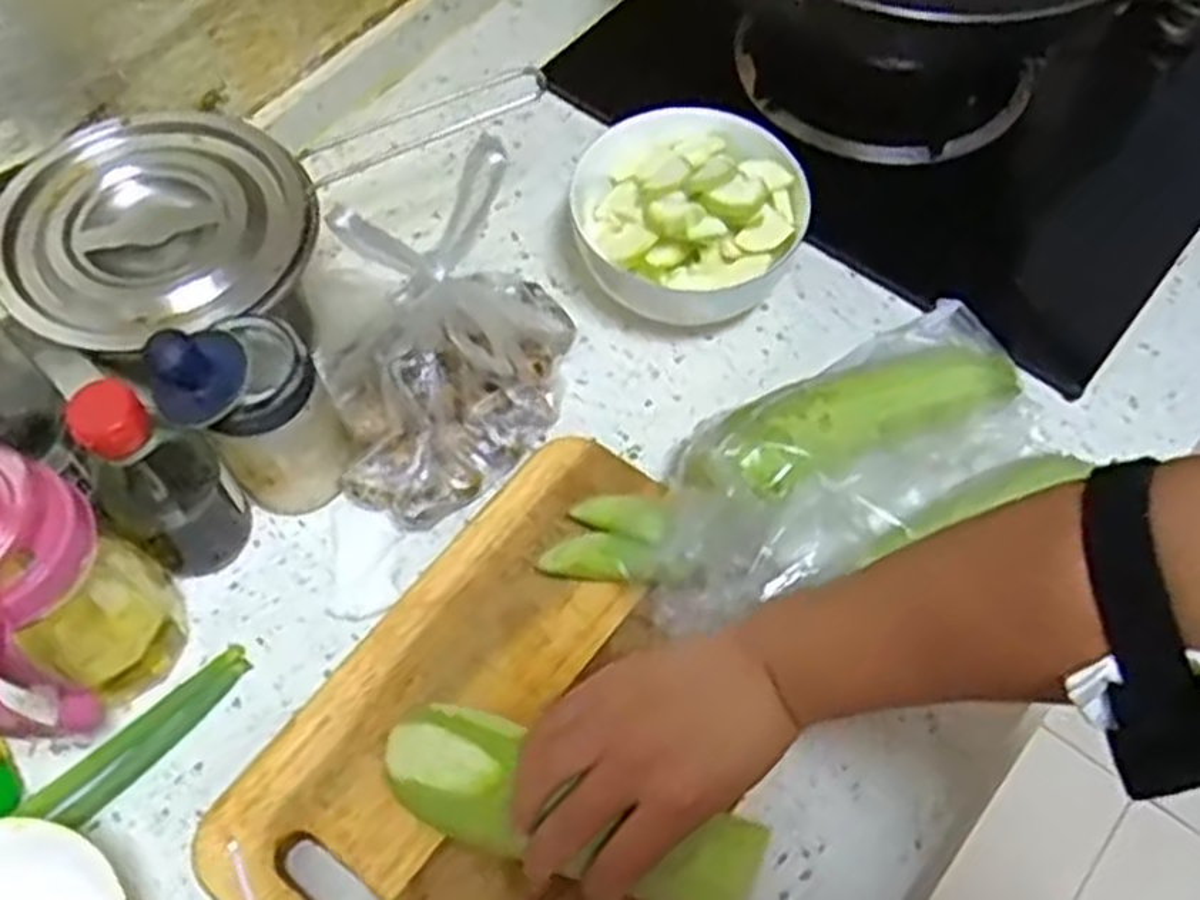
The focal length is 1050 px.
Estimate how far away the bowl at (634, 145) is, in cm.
66.7
